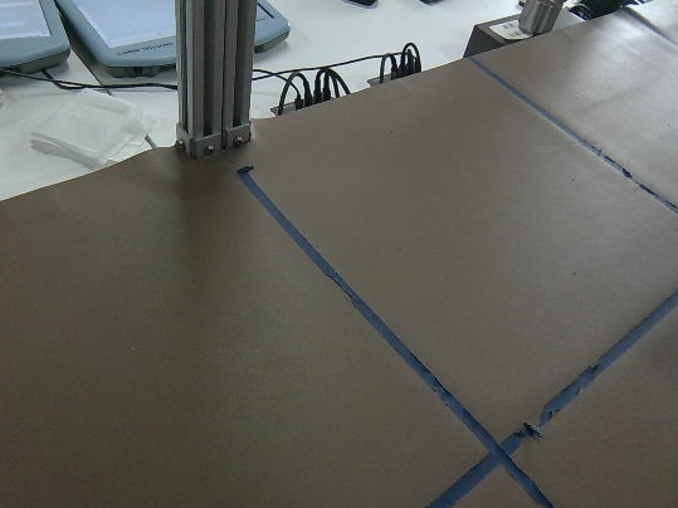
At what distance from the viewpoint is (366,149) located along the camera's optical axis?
62.7 cm

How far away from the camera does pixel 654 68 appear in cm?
88.0

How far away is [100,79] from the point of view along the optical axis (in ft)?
2.583

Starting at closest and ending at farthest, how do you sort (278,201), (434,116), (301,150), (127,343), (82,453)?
(82,453)
(127,343)
(278,201)
(301,150)
(434,116)

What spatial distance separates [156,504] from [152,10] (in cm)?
74.7

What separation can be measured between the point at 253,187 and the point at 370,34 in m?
0.557

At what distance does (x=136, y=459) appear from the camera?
1.221 ft

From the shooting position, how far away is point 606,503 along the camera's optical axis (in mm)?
406

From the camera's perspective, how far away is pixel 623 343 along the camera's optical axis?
19.98 inches

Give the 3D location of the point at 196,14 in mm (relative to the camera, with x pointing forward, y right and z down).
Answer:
(458, -110, -186)

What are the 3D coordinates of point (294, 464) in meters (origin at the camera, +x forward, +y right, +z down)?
(0.387, -0.029, 0.140)

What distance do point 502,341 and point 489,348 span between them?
0.016 meters

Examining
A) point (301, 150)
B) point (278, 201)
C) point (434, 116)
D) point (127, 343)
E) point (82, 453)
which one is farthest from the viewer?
point (434, 116)

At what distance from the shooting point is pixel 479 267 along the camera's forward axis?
0.539 m

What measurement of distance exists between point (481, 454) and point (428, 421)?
43mm

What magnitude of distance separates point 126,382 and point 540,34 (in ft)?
2.791

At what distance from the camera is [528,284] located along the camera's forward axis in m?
0.535

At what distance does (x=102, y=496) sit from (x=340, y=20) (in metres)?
0.871

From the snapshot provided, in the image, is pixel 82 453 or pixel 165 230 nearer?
pixel 82 453

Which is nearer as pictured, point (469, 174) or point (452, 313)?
point (452, 313)

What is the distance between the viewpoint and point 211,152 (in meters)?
0.567

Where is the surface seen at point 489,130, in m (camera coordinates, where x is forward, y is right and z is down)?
(0.692, 0.178, -0.146)

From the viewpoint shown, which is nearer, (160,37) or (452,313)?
(452,313)
